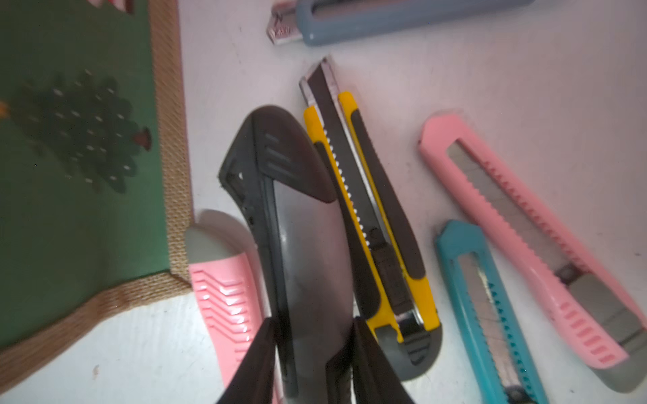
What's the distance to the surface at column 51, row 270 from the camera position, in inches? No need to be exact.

Depth: 3 inches.

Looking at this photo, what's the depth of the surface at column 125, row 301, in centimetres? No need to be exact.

Looks like 12 centimetres.

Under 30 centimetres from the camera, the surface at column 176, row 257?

Yes.

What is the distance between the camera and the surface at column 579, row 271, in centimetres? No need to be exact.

It's 11 centimetres away.

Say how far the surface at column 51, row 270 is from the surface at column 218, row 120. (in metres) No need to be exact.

Just about 0.10 metres.

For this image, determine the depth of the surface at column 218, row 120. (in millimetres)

Approximately 137 millimetres.

